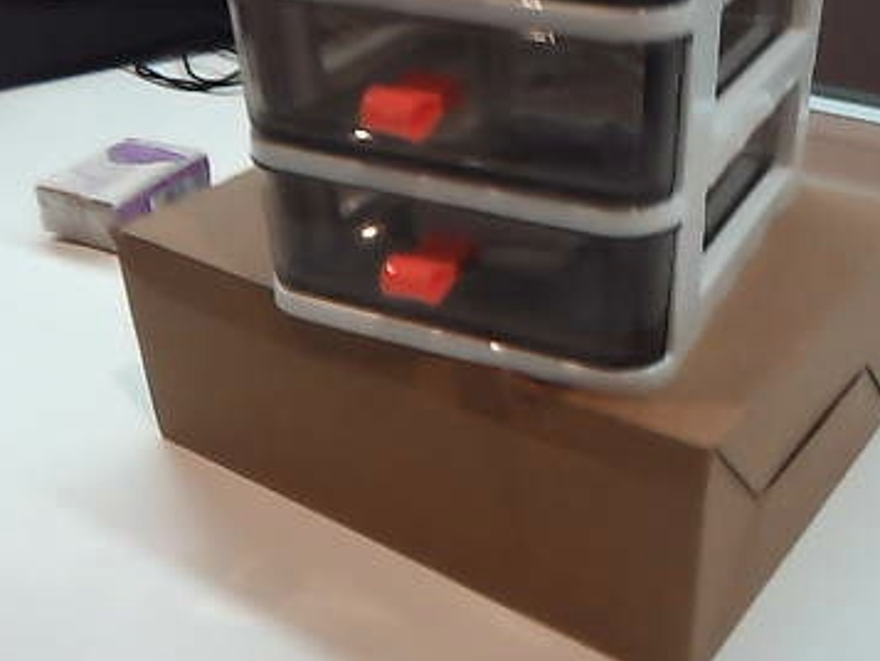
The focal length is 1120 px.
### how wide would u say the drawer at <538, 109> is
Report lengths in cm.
3.8cm

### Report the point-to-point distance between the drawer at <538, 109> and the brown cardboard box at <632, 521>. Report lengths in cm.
11.6cm

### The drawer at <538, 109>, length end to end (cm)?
11.5cm

